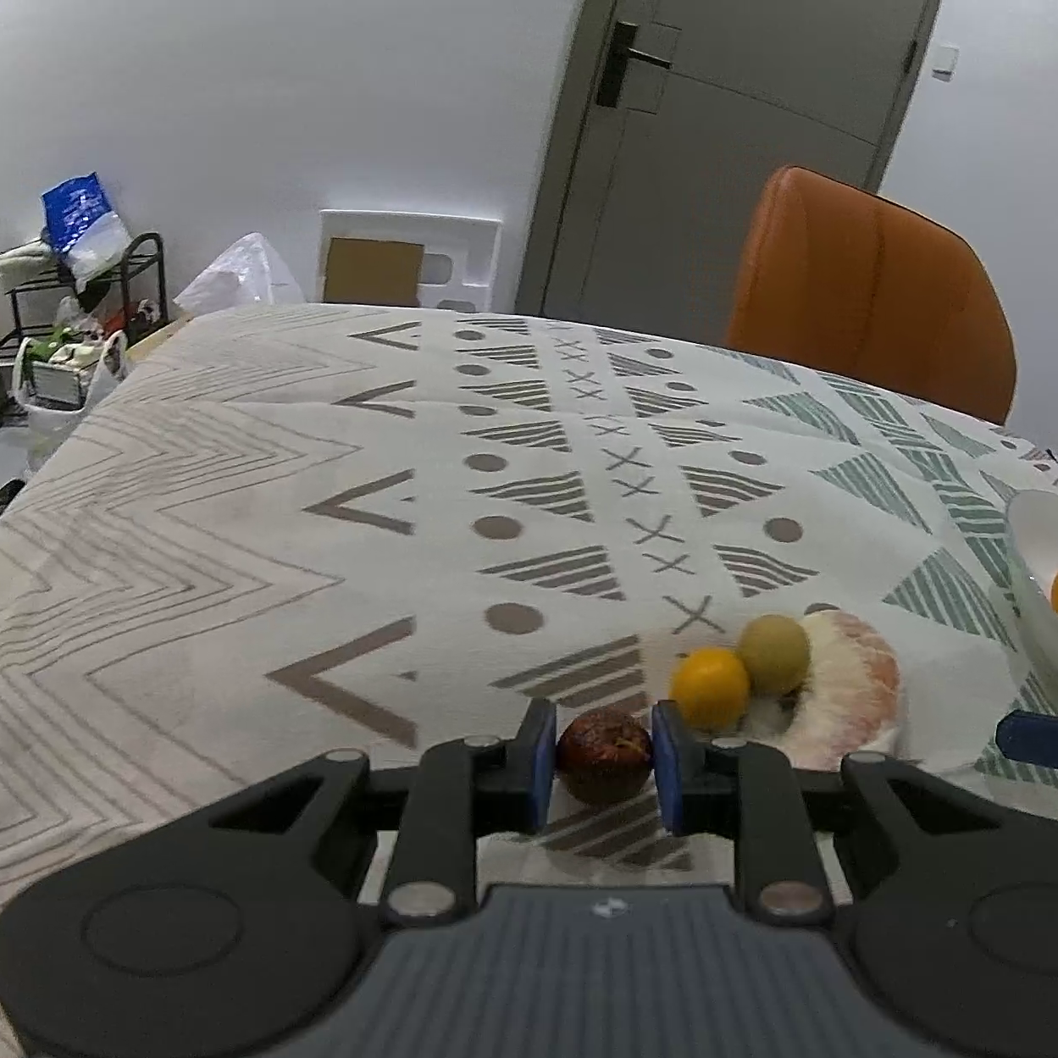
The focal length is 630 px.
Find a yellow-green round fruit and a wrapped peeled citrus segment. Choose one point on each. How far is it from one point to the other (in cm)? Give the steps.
Yellow-green round fruit: pixel (773, 655), depth ~ 19.5 cm
Wrapped peeled citrus segment: pixel (856, 687), depth ~ 19.7 cm
Offset across the image ~ 3.3 cm
Depth offset = 19.7 - 19.5 = 0.2 cm
Total distance = sqrt(offset across the image**2 + depth offset**2) = sqrt(3.3**2 + 0.2**2) = 3.3 cm
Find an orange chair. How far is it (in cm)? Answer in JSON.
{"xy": [869, 289], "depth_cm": 69.0}
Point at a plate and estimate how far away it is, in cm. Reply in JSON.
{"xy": [1038, 543], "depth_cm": 30.2}
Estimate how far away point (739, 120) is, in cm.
126.1
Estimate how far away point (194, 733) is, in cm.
14.0
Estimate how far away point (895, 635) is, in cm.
24.2
